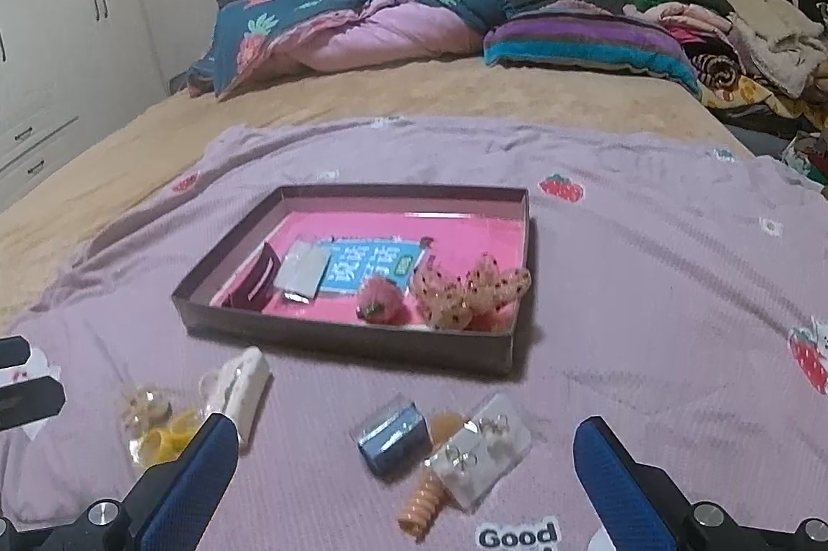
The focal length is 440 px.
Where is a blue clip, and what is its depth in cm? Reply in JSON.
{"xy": [392, 441], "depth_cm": 25.3}
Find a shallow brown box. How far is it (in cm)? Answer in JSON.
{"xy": [338, 337], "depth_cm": 32.8}
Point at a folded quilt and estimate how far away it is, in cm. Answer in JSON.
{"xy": [352, 30], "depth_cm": 119.7}
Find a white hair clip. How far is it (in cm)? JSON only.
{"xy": [244, 387], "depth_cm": 29.8}
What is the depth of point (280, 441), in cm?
28.9
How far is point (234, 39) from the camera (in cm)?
120.7
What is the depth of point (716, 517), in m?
0.063
